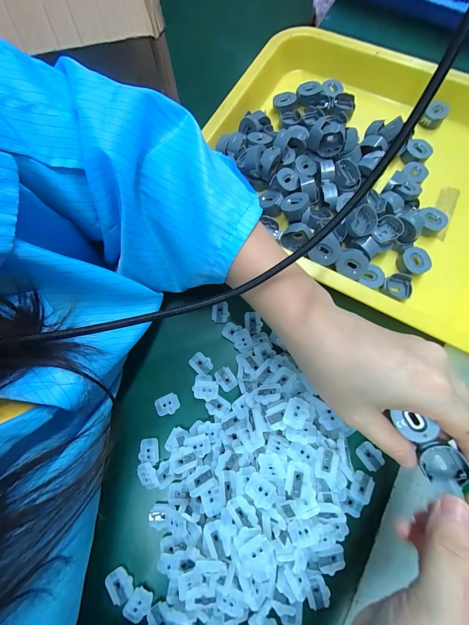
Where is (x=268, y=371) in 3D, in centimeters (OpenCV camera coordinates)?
(2.9, 5.1, 22.0)

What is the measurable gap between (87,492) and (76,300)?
0.450ft

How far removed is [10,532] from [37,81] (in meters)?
0.25

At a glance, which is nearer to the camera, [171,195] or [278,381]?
[171,195]

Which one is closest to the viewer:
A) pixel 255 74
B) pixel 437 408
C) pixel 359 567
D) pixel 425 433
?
pixel 437 408

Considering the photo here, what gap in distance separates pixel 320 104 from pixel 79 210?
0.31 m

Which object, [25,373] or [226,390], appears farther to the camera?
[226,390]

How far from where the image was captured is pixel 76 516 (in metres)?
0.17

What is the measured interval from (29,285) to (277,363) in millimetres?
184

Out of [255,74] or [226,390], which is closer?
[226,390]

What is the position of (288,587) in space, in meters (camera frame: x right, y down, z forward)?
(0.040, 0.200, 0.186)

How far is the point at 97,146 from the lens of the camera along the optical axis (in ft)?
0.50

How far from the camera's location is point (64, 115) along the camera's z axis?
0.499 ft

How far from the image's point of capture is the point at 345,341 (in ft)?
0.52

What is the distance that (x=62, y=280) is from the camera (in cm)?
16.3

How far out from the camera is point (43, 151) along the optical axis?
14.7 centimetres

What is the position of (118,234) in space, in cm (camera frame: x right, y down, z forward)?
(-9.1, -6.1, 19.9)

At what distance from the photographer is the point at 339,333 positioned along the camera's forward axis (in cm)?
16.3

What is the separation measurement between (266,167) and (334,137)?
0.08m

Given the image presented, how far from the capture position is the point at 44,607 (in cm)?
14.5

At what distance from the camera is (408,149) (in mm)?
280

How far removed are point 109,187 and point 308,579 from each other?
32.1 centimetres

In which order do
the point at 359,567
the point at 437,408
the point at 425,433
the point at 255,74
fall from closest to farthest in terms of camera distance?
the point at 437,408
the point at 425,433
the point at 359,567
the point at 255,74
